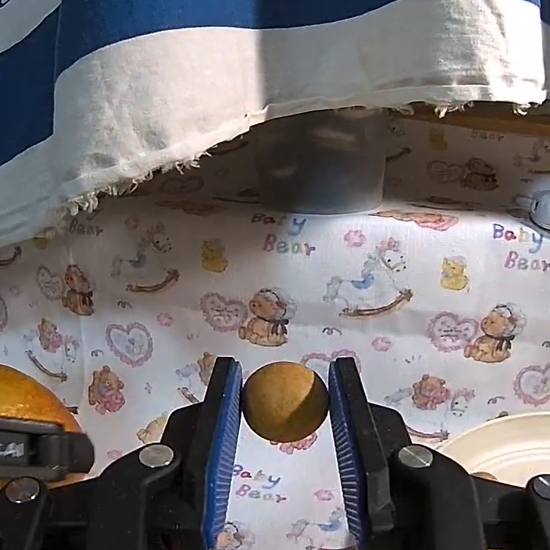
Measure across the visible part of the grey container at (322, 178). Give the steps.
Actual span: about 7.9 cm
Opposite edges: (254, 165), (385, 161)
Span in the image = sqrt((385 - 254)^2 + (165 - 161)^2) = 131 px
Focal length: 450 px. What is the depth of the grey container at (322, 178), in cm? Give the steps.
Distance = focal length * actual span / span in the image = 450 * 7.9 / 131 = 27.1 cm
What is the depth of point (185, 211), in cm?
25.9
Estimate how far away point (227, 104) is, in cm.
16.4
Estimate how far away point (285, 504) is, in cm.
21.8
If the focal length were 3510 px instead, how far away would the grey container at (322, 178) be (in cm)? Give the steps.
Distance = focal length * actual span / span in the image = 3510 * 7.9 / 131 = 211.7 cm
